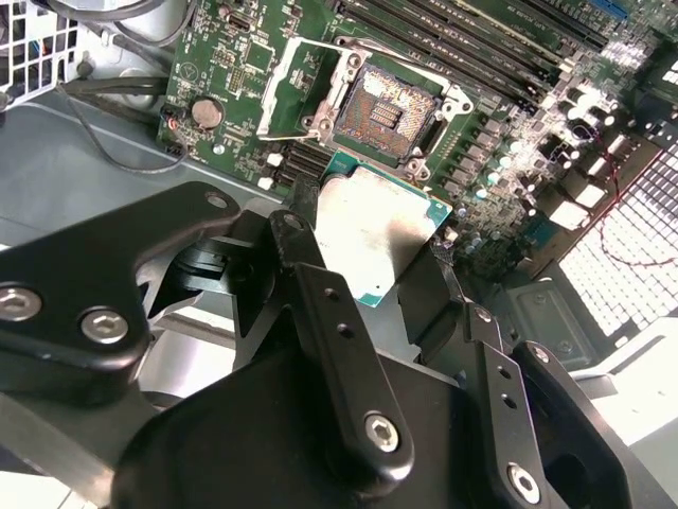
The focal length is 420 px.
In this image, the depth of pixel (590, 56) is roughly 26.4 centimetres.
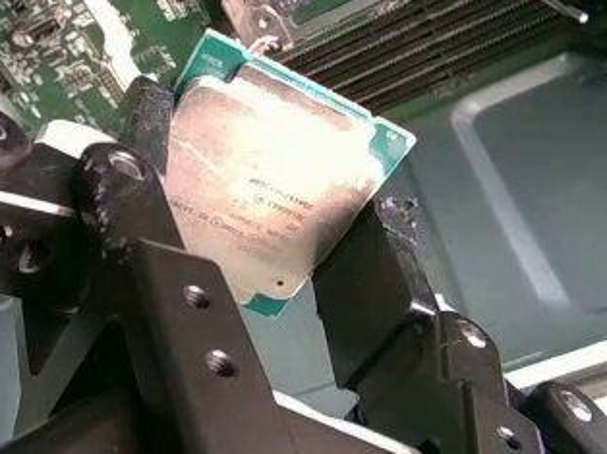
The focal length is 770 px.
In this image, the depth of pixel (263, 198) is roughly 14.6 centimetres.
